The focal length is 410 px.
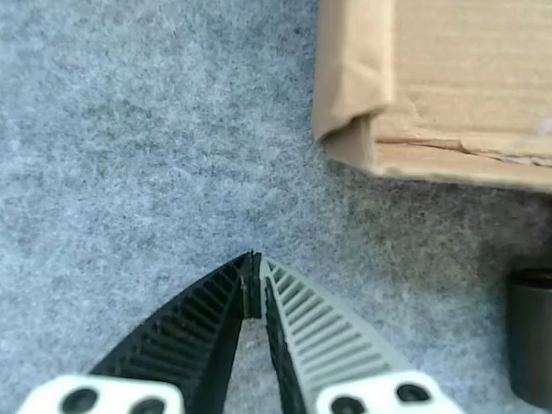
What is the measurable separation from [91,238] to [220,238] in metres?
0.04

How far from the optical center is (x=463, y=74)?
10.9 centimetres

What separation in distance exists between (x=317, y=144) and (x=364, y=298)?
0.153 ft

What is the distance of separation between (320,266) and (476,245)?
0.04m

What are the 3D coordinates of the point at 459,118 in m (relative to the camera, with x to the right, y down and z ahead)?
(0.049, -0.024, 0.110)

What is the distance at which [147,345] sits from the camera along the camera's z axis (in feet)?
0.28

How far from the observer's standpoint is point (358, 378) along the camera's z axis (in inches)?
3.06

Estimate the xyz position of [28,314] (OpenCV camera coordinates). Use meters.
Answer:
(-0.073, 0.032, 0.123)

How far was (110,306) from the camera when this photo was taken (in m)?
0.12

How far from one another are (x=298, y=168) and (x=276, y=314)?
0.137ft

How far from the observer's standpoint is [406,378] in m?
0.08

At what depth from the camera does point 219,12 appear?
0.11 m

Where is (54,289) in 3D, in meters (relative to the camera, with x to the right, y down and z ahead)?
(-0.065, 0.024, 0.122)

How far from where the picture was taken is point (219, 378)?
9.3 cm

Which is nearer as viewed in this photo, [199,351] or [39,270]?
[199,351]

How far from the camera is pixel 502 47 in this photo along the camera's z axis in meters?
0.11

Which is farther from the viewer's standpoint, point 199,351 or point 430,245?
point 430,245

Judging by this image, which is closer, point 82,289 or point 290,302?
point 290,302

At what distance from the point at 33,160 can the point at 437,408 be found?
0.12 metres

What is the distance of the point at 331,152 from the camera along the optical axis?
0.11 m

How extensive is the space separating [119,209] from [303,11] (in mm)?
76
